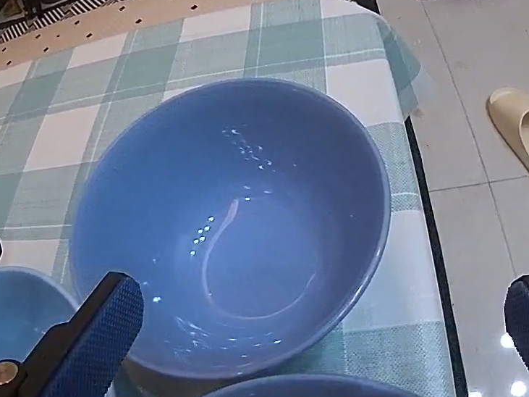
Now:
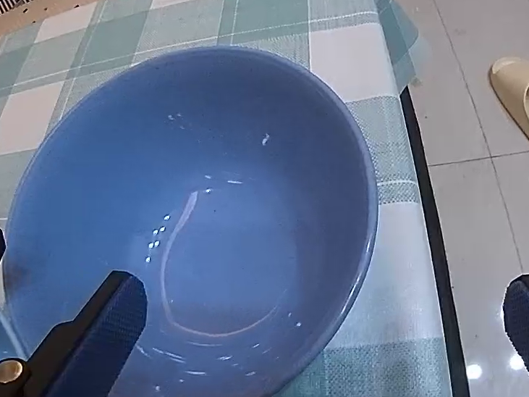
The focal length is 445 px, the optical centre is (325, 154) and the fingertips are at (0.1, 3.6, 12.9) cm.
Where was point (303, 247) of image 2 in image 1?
[325, 245]
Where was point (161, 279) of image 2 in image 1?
[203, 270]
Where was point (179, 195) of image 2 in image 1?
[217, 203]
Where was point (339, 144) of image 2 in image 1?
[359, 157]
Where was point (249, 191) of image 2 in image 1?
[277, 200]
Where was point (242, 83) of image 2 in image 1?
[277, 109]
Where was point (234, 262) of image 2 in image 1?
[267, 258]
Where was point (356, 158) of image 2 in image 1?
[374, 167]
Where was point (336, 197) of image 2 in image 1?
[354, 203]
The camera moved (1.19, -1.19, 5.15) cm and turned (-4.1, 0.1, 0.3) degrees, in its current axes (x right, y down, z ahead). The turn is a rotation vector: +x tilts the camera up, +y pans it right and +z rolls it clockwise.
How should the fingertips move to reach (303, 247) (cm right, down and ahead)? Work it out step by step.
In image 1: (325, 245)
Lens distortion: small
Corrected for the turn = (325, 245) rotated by (4.1, -0.1, -0.3) degrees = (325, 212)
Parallax in y = 212 − 247 = -35 px
Pixels from centre = 212 − 154 = 58 px
Depth = (focal length × move down − pixels from centre × move ahead) ÷ parallax = (445 × (-1.19) − 58 × 5.15) ÷ (-35) = (-529.55 − 298.7) ÷ (-35) = -828.25 ÷ (-35) = 23.7 cm
Right of the camera = (x − centre x) × depth ÷ focal length = (303 − 325) × 23.7 ÷ 445 = -1.2 cm
Down from the camera = (y − centre y) × depth ÷ focal length = (247 − 154) × 23.7 ÷ 445 = 5.0 cm
From the fingertips = (right, down, depth) − fingertips = (-1.2, 5.0, 23.7) − (0.1, 3.6, 12.9) = (-1.3, 1.4, 10.8) cm
Between the fingers? no
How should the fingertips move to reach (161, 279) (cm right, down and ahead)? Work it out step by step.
In image 1: (203, 270)
Lens distortion: too large to triangulate
Depth ≈ 23.9 cm
Right of the camera ≈ -9.5 cm
Down from the camera ≈ 7.3 cm
From the fingertips = (right, down, depth) − fingertips = (-9.5, 7.3, 23.9) − (0.1, 3.6, 12.9) = (-9.6, 3.7, 11.0) cm
Between the fingers? no
